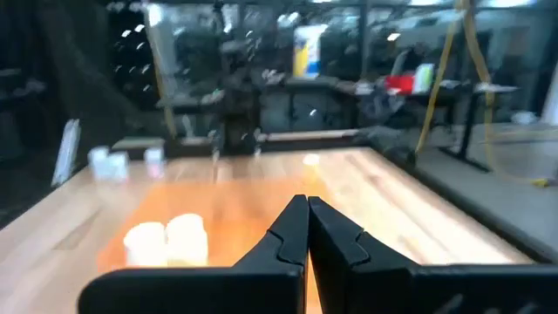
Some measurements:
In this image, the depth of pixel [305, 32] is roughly 4.2 feet.
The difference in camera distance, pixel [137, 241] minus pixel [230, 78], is -0.9 feet.
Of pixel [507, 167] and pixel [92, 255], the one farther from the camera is pixel [507, 167].
